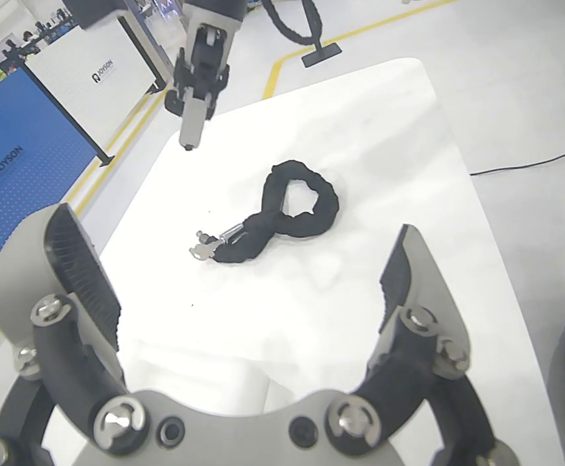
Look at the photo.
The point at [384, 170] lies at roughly 442 millimetres from the camera.
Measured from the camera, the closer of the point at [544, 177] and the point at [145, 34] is the point at [544, 177].
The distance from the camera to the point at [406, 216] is 386 millimetres.
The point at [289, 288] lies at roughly 378 millimetres from the camera.
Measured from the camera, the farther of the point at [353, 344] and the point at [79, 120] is the point at [79, 120].
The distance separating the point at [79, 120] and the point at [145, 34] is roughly 1269 millimetres.
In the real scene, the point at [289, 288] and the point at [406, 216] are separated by 159 millimetres, point to point.
